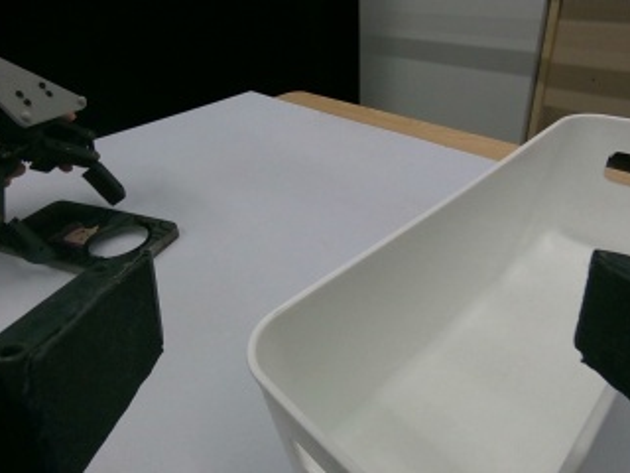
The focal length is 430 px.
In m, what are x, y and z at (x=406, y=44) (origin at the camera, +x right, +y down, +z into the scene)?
(0.363, -0.759, 1.674)

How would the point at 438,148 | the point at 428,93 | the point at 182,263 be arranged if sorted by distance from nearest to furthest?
the point at 182,263 < the point at 438,148 < the point at 428,93

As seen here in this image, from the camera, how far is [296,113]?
638 millimetres

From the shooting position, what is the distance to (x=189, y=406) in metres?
0.23

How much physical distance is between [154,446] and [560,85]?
151.3cm

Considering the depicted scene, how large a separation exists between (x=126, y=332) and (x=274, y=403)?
0.07m

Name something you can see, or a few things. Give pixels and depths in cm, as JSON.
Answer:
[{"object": "empty white bin", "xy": [404, 237], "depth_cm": 18.9}]

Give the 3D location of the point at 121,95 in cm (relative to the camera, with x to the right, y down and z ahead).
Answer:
(-50.9, -37.1, 113.5)

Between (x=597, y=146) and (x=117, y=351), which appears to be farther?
(x=597, y=146)

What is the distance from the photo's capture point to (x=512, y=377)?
0.22 meters

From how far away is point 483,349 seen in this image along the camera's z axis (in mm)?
241

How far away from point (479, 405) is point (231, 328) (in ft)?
0.51

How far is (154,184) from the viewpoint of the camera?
47.7cm

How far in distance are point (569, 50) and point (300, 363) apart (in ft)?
4.83

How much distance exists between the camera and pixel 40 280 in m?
0.34

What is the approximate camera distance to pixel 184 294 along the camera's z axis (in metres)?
0.31

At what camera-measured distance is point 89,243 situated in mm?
364

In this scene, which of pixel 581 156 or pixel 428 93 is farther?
pixel 428 93
